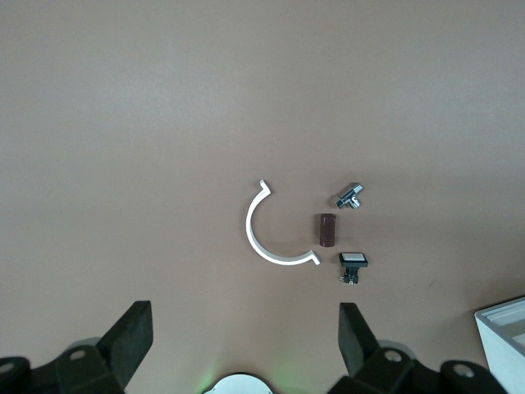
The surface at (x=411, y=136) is 0.0 cm above the work surface.
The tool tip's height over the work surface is 46.4 cm.
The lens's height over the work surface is 61.1 cm.
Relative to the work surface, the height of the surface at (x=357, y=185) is 1.5 cm.
